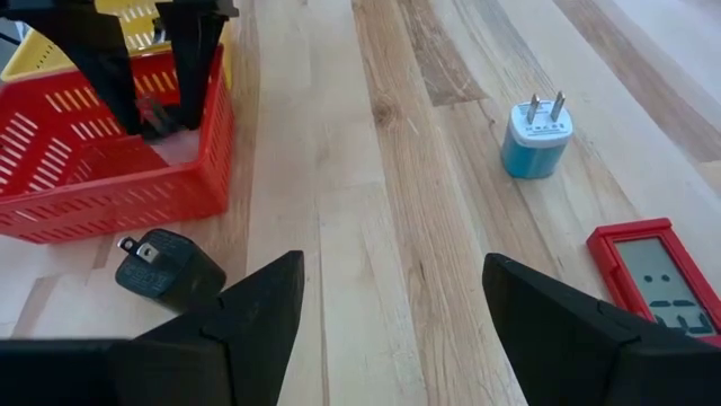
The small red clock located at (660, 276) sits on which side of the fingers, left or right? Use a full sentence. Compared with the jaws, the small red clock located at (660, 276) is off to the right.
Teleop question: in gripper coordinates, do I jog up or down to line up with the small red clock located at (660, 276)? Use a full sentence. In the gripper's own frame, the vertical direction toward the small red clock located at (660, 276) is down.
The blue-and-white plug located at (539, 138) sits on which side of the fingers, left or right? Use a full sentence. Compared with the jaws, the blue-and-white plug located at (539, 138) is off to the right.
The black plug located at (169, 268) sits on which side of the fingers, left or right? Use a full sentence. Compared with the jaws, the black plug located at (169, 268) is off to the left.
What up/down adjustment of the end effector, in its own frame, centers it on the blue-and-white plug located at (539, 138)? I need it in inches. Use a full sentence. The up/down move of the end effector in its own frame that lines it up with the blue-and-white plug located at (539, 138) is 0.8 in up.
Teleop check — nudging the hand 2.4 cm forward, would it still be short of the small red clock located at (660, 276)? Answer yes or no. Yes
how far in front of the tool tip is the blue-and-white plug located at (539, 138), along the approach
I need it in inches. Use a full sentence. Along the tool axis, the blue-and-white plug located at (539, 138) sits beyond the tool tip by 3.8 in.
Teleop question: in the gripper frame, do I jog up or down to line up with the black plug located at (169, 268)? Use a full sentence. To aim directly at the black plug located at (169, 268), the end effector must shift, in its own frame, down.
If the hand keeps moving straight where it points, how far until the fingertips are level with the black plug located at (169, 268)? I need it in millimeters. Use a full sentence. The approach-axis offset between the TCP and the black plug located at (169, 268) is 53 mm.
